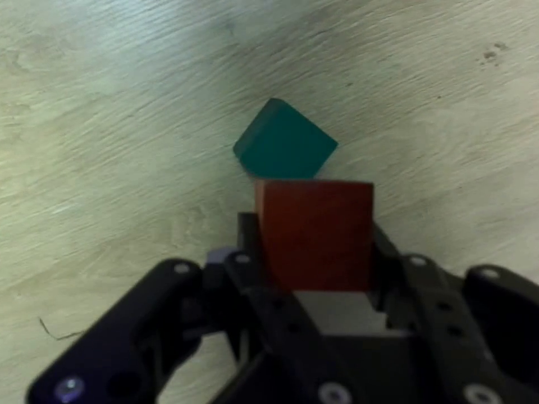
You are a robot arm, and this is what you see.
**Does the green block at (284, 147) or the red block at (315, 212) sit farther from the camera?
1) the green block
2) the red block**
1) the green block

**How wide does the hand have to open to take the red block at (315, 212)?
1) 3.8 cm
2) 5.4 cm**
1) 3.8 cm

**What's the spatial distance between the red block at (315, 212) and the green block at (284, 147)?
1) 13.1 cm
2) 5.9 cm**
1) 13.1 cm

